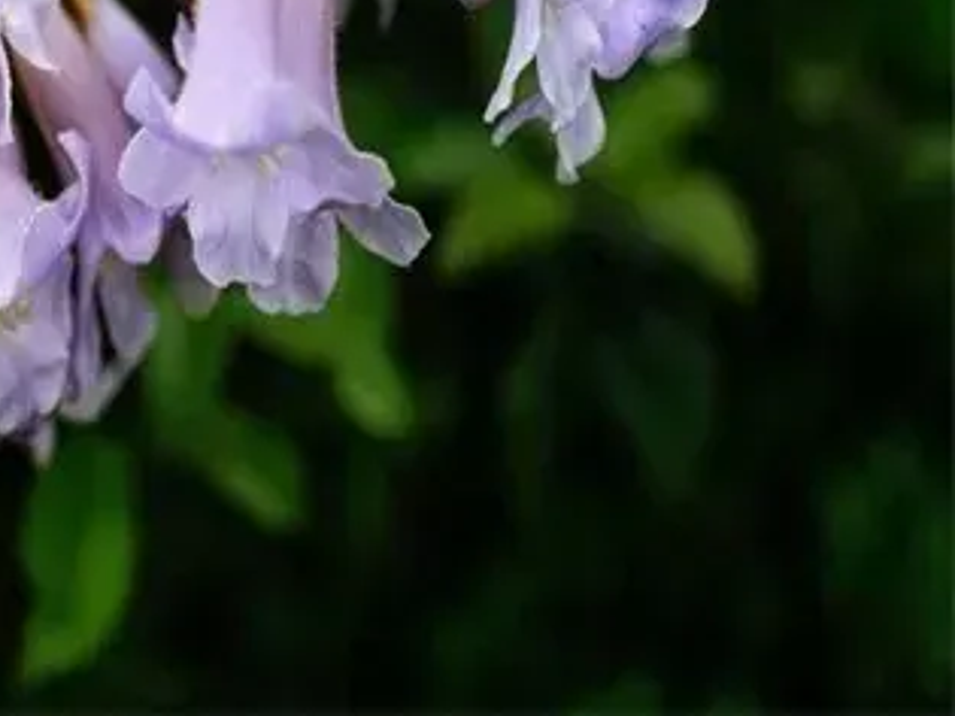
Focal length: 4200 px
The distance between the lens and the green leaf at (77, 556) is 72.0 cm.
